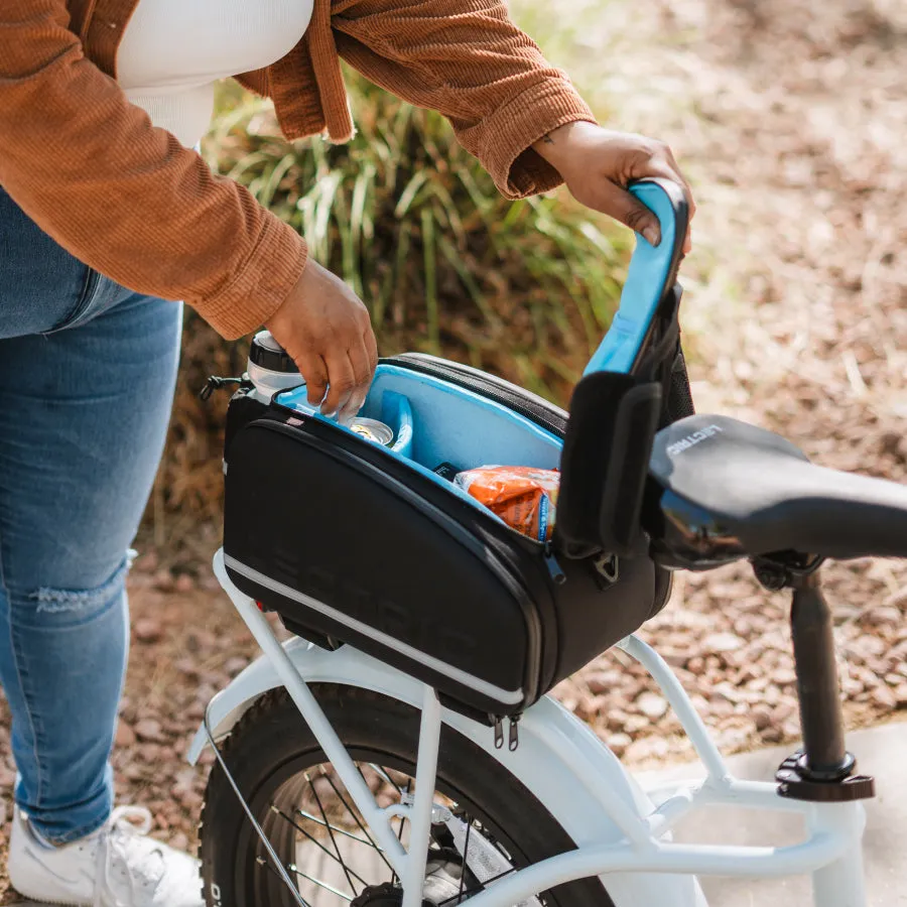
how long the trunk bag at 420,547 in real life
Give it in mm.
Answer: ~372 mm
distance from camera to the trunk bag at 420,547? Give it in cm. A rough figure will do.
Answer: ~142 cm
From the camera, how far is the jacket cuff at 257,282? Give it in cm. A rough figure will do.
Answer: ~139 cm
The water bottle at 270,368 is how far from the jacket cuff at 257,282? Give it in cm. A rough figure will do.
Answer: ~19 cm
